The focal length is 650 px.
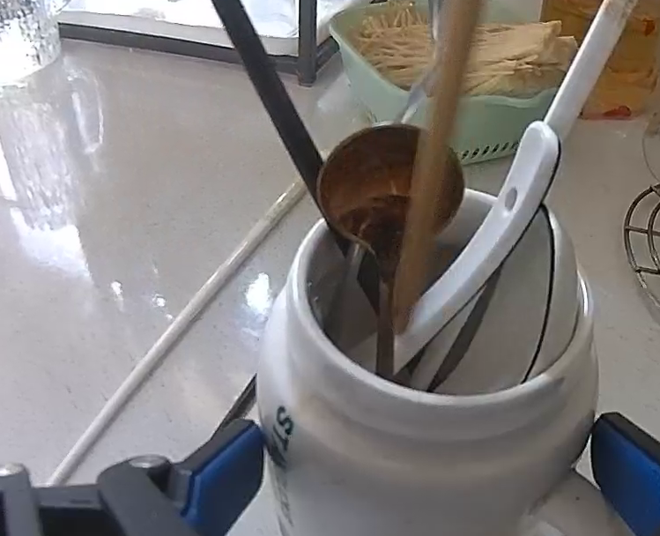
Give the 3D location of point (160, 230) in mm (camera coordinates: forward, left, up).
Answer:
(343, 92, 20)

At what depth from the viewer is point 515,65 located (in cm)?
31.7

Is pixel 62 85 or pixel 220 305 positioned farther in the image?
pixel 62 85

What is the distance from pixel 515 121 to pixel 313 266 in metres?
0.25

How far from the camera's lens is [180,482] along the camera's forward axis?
98 millimetres

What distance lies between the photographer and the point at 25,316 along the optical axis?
29.7 cm

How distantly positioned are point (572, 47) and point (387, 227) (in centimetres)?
26.3

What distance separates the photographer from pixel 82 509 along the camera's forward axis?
8.3cm

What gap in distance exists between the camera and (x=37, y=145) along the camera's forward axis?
15.90 inches

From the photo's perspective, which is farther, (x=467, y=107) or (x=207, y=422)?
(x=467, y=107)

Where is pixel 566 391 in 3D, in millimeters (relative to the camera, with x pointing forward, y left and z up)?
(114, -44, -23)

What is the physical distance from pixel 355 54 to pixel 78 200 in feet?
0.59

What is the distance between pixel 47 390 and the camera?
267mm

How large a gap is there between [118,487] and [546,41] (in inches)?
12.14

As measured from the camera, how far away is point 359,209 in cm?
12.0

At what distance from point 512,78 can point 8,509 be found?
1.014 ft

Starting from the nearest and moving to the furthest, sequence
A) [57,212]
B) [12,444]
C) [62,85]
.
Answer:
[12,444] → [57,212] → [62,85]

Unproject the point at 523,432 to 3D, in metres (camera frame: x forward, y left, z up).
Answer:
(0.113, -0.035, -0.030)

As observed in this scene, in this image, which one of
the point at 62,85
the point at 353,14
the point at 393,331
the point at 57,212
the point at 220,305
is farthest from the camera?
the point at 62,85

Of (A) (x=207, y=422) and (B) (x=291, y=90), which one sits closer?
(A) (x=207, y=422)

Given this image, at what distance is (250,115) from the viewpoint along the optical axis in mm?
426

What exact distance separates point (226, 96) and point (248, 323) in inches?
8.29

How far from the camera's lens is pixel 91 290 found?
12.22 inches
